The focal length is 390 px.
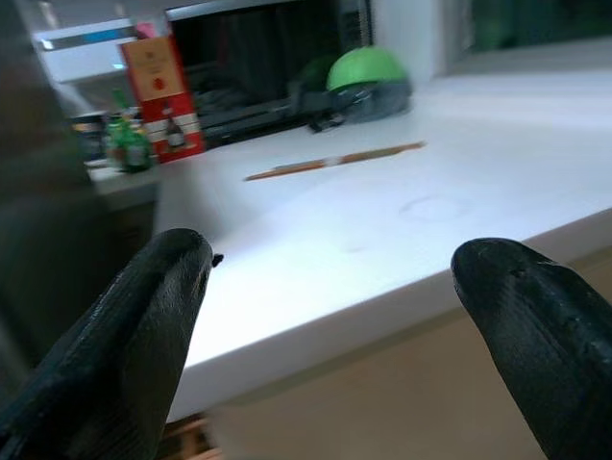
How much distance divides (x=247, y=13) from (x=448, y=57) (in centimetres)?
41.4

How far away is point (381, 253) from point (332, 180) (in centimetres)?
19.6

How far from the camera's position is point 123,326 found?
0.062 meters

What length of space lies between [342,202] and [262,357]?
19.9cm

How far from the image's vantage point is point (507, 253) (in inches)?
3.30

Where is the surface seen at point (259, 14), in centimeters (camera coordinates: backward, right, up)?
(-80.3, -9.6, 44.6)

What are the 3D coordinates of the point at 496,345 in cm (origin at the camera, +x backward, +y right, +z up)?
(-8.5, 4.2, -2.5)

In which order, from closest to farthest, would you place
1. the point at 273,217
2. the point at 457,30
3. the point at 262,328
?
the point at 262,328 < the point at 273,217 < the point at 457,30

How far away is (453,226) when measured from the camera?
0.304m

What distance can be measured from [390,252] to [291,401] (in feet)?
0.412

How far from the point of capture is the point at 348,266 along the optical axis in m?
0.285

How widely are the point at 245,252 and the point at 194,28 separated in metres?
0.635

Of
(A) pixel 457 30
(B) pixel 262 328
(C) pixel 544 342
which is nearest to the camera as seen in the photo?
(C) pixel 544 342

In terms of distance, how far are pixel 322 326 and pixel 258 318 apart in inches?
1.61

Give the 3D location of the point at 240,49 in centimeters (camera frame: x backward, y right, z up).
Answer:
(-82.2, -13.9, 38.2)

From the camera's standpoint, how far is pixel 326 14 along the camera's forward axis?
83.2 centimetres

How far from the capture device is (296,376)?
0.260m

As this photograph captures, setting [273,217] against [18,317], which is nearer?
[18,317]

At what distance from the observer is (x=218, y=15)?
2.567ft

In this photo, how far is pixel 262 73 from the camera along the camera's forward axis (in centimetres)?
85.1

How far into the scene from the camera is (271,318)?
24.9 cm

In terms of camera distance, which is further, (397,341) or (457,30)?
(457,30)

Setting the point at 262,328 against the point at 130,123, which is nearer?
the point at 262,328
